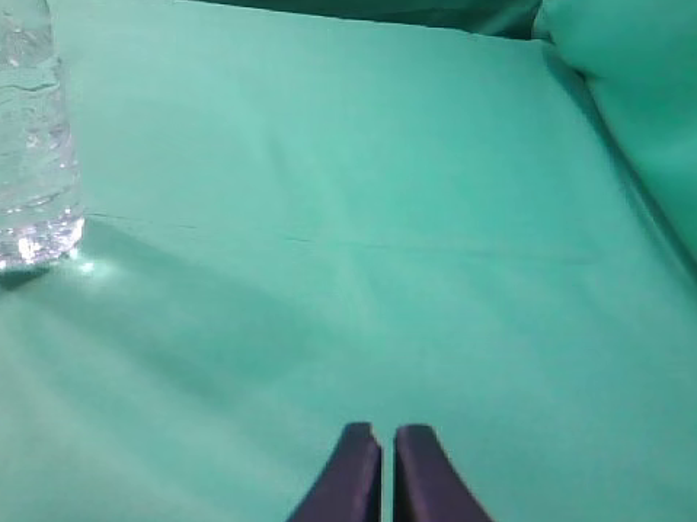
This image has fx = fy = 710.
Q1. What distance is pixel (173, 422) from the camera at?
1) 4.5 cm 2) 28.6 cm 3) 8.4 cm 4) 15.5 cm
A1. 2)

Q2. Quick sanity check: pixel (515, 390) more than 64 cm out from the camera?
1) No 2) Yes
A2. 1)

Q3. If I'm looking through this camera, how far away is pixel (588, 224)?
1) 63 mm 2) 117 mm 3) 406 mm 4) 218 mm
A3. 3)

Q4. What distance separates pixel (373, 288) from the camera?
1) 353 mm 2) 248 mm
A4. 1)

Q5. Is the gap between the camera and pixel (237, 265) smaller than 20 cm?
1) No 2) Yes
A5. 1)

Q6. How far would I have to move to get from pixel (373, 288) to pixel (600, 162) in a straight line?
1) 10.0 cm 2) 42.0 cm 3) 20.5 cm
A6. 3)

